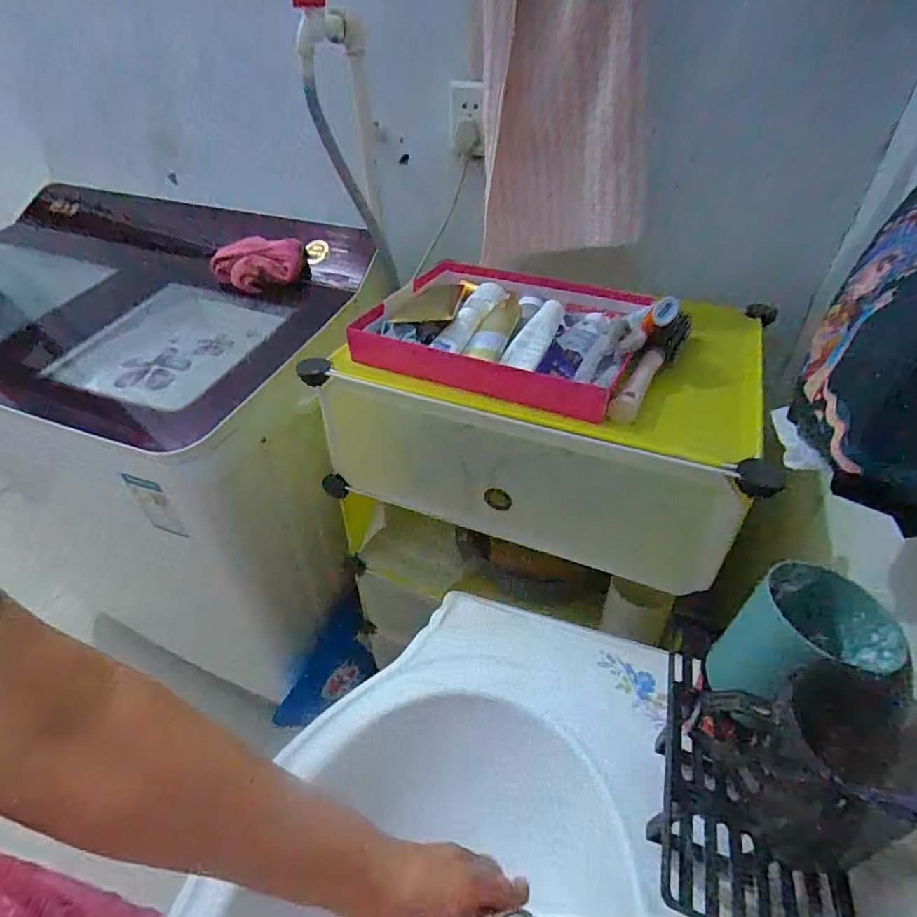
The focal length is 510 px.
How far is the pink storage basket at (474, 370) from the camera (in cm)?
60.2
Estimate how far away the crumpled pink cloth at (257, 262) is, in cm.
80.0
